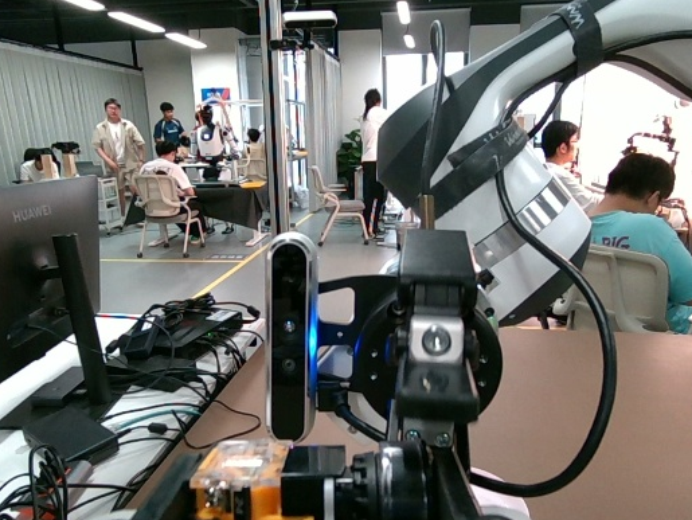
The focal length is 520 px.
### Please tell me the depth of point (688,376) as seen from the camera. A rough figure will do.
110 centimetres.

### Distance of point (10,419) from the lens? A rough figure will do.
93 centimetres.

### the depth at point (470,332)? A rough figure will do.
18 centimetres.

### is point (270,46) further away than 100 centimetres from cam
Yes.

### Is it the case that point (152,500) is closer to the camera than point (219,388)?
Yes.

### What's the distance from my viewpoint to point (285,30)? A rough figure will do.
123 centimetres.

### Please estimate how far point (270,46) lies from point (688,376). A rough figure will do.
118 centimetres.

